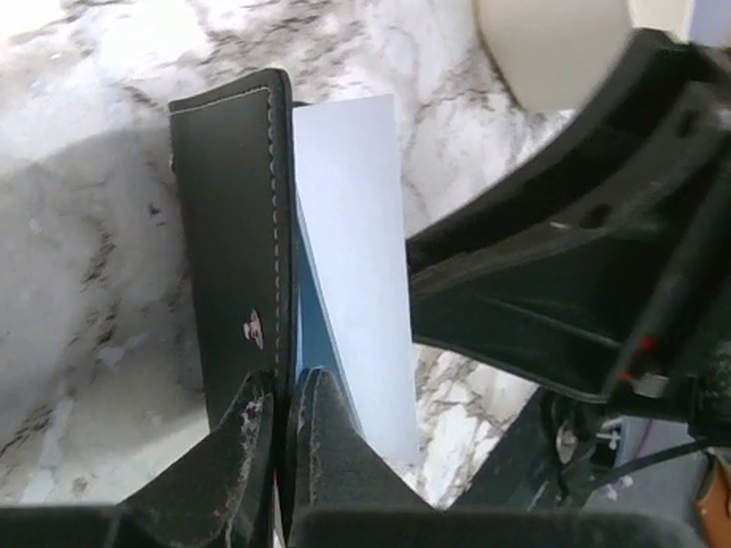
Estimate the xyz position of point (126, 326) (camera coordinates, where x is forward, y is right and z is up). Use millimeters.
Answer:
(203, -72, -16)

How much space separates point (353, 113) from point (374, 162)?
0.036 ft

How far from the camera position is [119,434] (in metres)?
0.201

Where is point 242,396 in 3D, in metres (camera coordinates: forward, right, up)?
(0.122, -0.022, -0.022)

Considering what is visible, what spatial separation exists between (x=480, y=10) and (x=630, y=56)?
0.167 meters

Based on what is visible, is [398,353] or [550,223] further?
[550,223]

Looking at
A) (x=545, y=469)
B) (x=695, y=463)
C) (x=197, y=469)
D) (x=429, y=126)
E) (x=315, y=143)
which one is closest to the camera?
(x=197, y=469)

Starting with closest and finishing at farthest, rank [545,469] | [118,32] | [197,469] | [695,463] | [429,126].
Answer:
[197,469] < [118,32] < [429,126] < [545,469] < [695,463]

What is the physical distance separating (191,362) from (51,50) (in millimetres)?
102

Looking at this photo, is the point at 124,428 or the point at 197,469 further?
the point at 124,428

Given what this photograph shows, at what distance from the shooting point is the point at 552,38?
1.168 ft

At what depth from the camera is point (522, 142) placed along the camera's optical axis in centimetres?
42.2

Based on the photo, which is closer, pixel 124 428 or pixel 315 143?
pixel 315 143

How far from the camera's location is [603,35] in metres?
0.340

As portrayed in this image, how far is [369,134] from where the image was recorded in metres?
0.146

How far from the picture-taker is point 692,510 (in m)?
0.787

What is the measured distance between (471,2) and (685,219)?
8.72 inches

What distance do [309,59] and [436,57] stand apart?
0.316ft

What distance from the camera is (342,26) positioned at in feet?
0.930

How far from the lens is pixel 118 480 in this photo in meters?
0.201

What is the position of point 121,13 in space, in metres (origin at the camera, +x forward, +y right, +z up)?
(0.200, -0.072, 0.076)

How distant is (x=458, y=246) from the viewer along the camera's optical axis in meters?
0.239

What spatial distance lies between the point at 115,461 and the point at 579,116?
0.183m
